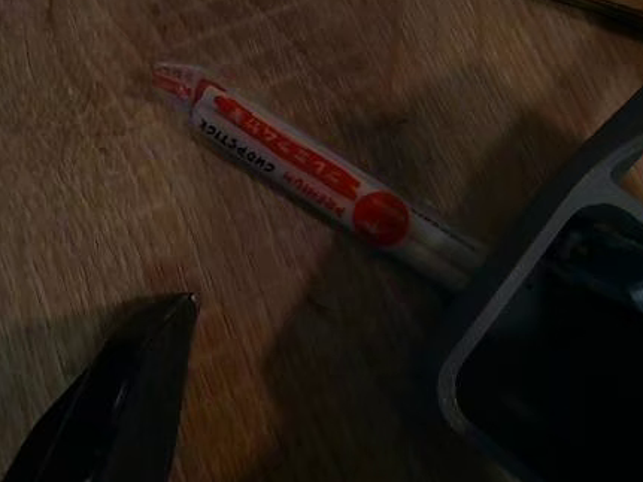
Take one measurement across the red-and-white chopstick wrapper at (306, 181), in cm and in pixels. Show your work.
Actual size ≈ 1.1 cm
Opposite edges: (296, 199), (327, 150)
Size in pixels = √((327 - 296)² + (199 - 150)²) = 58 px
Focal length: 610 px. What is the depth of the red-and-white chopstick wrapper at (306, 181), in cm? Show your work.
Depth = focal length · actual size / size in pixels = 610 · 1.1 / 58 = 11.6 cm
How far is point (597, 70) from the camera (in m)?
0.14
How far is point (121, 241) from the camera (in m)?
0.12
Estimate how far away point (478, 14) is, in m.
0.14
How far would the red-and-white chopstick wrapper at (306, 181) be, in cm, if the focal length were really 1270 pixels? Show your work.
Depth = focal length · actual size / size in pixels = 1270 · 1.1 / 58 = 24.1 cm
